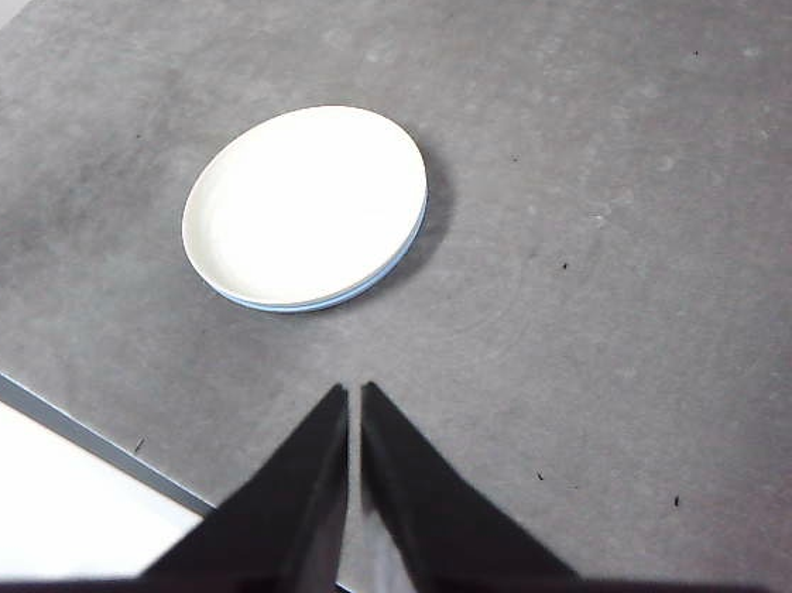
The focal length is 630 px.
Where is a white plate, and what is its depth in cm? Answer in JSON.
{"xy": [301, 215], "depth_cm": 52.4}
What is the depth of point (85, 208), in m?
0.602
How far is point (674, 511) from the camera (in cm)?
35.8
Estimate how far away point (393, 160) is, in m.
0.513
